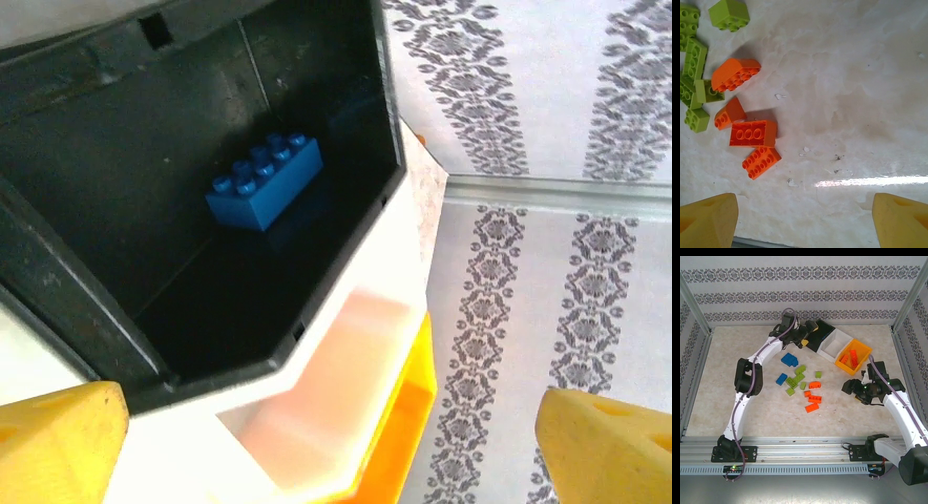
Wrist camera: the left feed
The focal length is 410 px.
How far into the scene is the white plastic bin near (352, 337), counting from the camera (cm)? Approximately 30.3cm
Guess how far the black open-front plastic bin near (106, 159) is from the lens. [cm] Approximately 16.5cm
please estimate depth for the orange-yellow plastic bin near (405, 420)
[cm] Approximately 37.1cm
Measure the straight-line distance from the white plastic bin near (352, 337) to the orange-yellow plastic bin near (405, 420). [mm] Approximately 122mm
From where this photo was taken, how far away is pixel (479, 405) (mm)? Approximately 591mm
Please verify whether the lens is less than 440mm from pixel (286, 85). Yes
